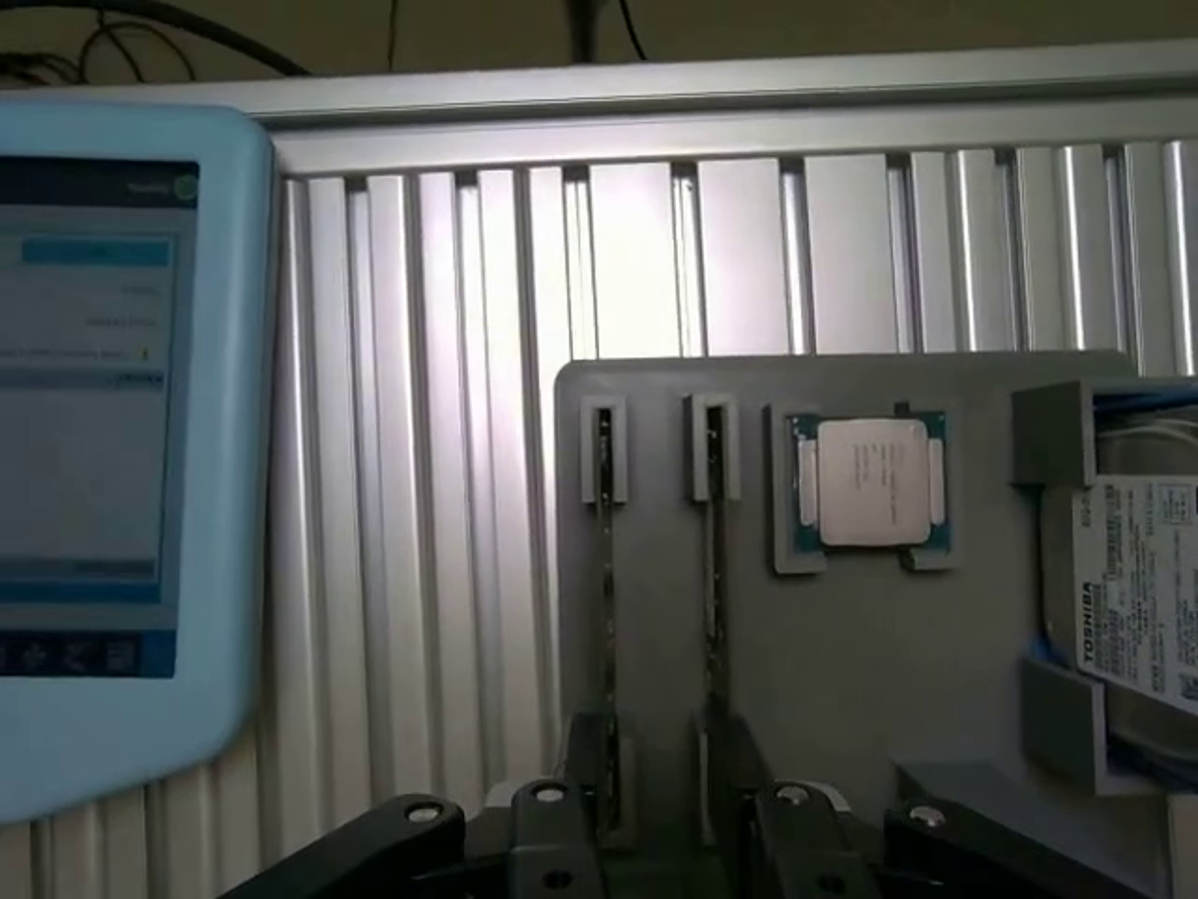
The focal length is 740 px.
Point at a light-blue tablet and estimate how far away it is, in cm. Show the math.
Pixel: (135, 206)
Edge pixels: (137, 105), (137, 781)
Span in pixels = 781 - 105 = 676 px
Real span ≈ 21.3 cm
Depth = focal length × real span / span in pixels = 740 × 21.3 / 676 = 23.3 cm
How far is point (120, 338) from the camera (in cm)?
23.4
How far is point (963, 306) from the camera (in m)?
0.270
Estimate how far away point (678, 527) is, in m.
0.258
